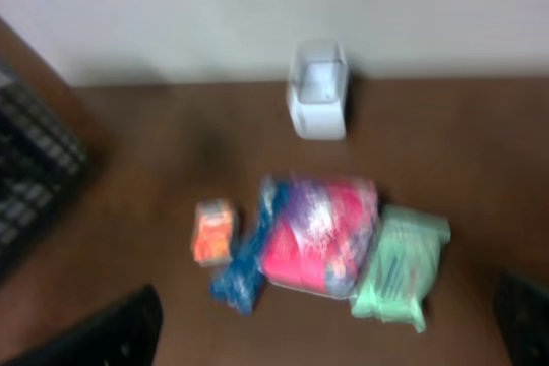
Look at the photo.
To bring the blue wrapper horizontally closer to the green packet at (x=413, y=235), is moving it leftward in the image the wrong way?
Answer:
yes
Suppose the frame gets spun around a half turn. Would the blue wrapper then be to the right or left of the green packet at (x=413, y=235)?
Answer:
right
